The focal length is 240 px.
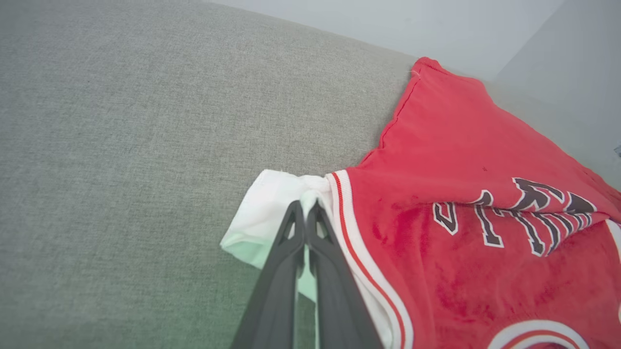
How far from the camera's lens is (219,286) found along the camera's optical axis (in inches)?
5.12

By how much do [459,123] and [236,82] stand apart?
23.7 cm

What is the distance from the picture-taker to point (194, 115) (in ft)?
0.604

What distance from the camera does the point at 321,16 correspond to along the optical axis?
1.683 ft

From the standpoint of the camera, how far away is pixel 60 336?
0.104 metres

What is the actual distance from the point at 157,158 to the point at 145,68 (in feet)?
0.341

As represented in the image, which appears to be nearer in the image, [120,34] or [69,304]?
[69,304]

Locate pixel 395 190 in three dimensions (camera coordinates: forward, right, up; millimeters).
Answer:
(167, 60, -17)

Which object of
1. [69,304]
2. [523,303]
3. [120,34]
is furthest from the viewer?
[120,34]

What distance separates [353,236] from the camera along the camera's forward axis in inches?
5.51

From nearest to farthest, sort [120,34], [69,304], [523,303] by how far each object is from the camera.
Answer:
[69,304], [523,303], [120,34]

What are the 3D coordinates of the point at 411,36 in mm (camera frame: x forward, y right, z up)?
(559, 241, 314)

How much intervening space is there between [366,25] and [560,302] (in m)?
0.565

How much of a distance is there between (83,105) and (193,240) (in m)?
0.137

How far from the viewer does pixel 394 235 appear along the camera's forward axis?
0.156 m

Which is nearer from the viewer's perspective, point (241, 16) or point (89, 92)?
point (89, 92)

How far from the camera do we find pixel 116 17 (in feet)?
0.839

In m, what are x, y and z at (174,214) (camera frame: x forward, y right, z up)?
(0.142, -0.081, -0.028)

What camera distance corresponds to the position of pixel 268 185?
14.2cm

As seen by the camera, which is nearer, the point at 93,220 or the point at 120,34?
the point at 93,220

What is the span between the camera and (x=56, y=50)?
20.2cm

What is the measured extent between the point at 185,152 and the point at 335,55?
20.8cm

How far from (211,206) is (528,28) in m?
0.812
